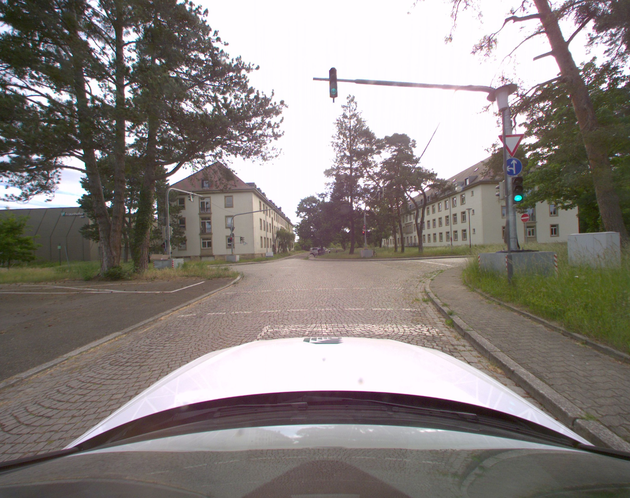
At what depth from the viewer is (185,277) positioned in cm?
1293

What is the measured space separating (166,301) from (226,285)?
2959 millimetres

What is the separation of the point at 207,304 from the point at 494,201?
160 ft

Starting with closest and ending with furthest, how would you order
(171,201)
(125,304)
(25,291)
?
(125,304) < (25,291) < (171,201)

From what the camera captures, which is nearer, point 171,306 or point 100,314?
point 100,314

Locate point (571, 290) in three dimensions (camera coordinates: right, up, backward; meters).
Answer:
(4.64, -0.79, -4.34)

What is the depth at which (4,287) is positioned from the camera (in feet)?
36.6

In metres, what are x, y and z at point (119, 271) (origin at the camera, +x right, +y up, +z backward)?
(-10.68, -1.25, -12.62)

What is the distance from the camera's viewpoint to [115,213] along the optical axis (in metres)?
13.0

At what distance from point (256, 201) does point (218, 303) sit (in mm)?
38578

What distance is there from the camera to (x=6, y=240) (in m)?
27.6

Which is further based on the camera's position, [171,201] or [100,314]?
[171,201]

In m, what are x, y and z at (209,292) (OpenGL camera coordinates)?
(-4.19, -1.69, -8.95)

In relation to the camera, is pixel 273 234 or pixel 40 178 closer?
pixel 40 178

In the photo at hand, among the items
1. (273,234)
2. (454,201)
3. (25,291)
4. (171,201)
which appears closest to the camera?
(25,291)

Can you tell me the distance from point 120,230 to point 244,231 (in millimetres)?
27579

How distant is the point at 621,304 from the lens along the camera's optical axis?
331 cm

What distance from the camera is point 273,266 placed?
21.0 metres

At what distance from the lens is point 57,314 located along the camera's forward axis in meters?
6.05

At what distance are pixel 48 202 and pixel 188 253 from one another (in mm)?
26866

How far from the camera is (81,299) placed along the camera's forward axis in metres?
7.85

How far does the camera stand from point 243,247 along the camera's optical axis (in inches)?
1608

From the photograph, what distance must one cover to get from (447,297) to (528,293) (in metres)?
1.77
